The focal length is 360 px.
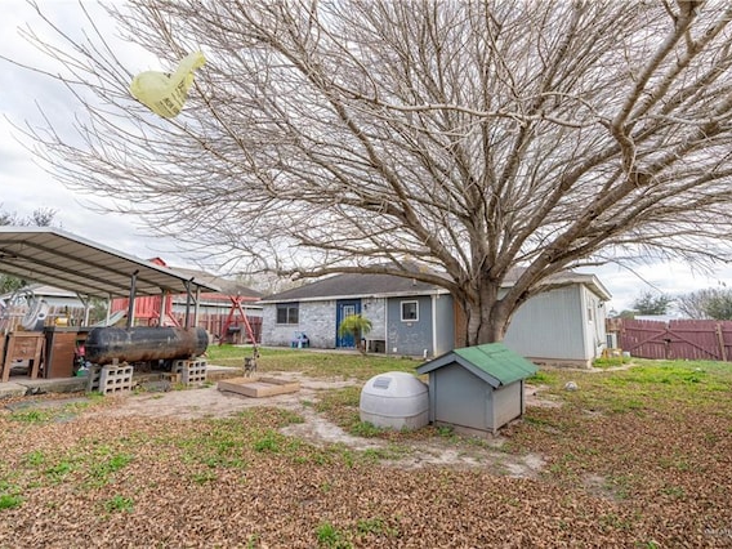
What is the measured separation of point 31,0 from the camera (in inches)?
98.0

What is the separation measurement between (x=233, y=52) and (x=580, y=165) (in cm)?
424

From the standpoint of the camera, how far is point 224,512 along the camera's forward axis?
2.71 metres

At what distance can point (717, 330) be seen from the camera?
14206 millimetres

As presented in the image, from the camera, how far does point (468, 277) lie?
642 cm

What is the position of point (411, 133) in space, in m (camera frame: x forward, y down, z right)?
(4.04, -1.57, 0.51)

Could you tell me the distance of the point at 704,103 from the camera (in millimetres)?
3528

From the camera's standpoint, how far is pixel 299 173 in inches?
185

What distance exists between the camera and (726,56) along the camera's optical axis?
309cm

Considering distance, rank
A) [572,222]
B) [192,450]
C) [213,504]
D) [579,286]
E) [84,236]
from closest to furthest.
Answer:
[213,504], [192,450], [572,222], [84,236], [579,286]

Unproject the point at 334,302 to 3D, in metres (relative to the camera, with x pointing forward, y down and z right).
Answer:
(16.97, 1.30, -1.48)

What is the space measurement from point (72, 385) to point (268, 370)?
14.6 feet

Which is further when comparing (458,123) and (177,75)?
(458,123)

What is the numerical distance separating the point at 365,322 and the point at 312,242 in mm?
9448

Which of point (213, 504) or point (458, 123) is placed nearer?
point (213, 504)

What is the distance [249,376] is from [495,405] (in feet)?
18.8

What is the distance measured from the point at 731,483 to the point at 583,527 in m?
1.87

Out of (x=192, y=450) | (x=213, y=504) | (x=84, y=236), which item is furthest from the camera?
(x=84, y=236)

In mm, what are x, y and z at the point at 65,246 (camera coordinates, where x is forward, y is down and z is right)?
(6819, -521, -5667)

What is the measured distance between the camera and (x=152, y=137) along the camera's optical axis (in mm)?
4090

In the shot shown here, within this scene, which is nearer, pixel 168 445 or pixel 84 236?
pixel 168 445

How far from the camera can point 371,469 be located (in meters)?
3.50

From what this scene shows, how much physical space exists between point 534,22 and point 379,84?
5.17 ft
